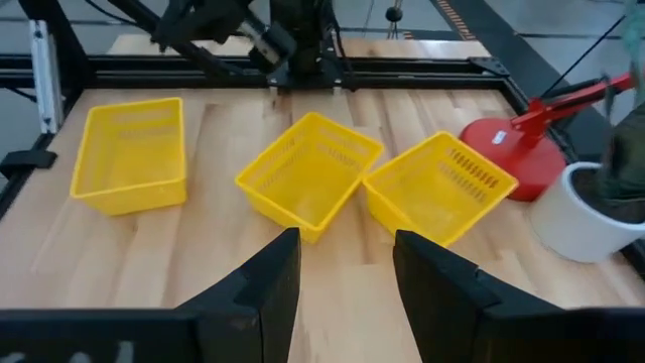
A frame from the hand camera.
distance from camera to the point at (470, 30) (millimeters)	2682
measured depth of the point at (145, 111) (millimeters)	434
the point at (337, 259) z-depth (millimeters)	362
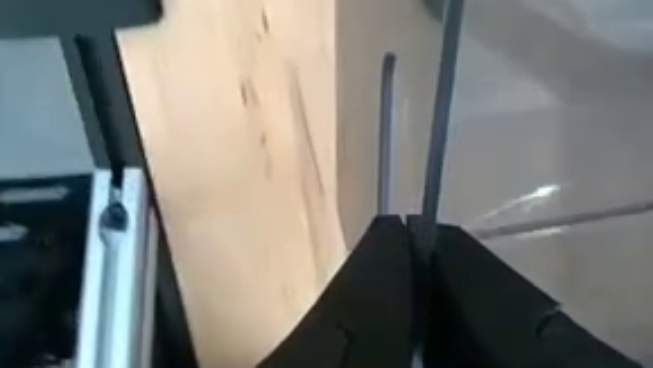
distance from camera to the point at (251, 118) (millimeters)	263
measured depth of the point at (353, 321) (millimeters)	73
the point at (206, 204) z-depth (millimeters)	284
